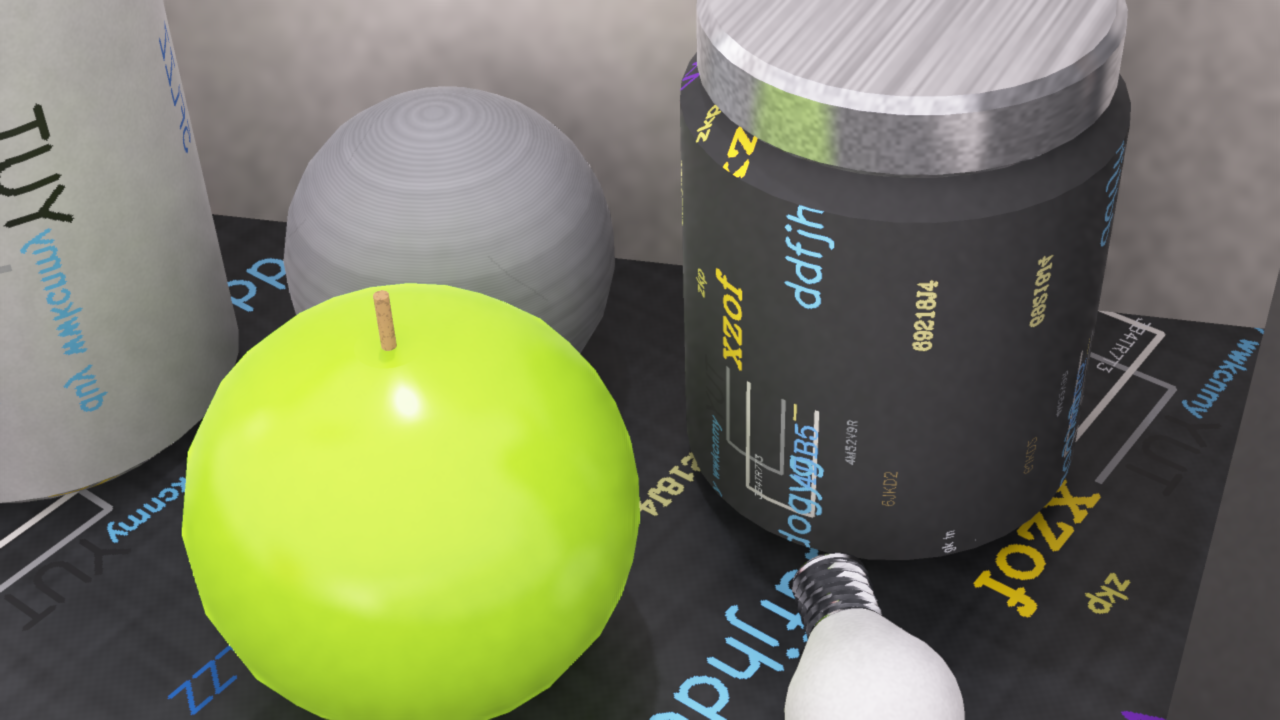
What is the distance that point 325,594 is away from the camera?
0.269 metres

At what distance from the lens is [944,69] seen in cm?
27.8

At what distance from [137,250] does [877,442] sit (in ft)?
0.466

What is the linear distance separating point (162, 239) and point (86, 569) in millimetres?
66

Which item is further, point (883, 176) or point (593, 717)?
point (593, 717)

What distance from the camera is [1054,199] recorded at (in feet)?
0.937

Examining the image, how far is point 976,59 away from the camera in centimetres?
28.0

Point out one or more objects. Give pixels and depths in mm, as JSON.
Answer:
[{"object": "jar", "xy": [895, 259], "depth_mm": 286}]

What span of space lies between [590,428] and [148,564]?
0.357 feet

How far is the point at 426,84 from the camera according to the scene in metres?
0.395

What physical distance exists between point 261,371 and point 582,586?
6.2 centimetres

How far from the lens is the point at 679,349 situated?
1.276ft

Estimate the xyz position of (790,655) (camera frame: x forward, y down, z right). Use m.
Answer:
(0.322, 0.053, 0.027)

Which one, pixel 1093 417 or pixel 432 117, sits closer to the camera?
pixel 432 117

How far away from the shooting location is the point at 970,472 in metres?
0.319

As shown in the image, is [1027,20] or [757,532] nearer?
[1027,20]

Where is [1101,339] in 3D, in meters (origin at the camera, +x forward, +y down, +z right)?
(0.387, -0.004, 0.100)

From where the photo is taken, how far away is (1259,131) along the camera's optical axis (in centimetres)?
35.8
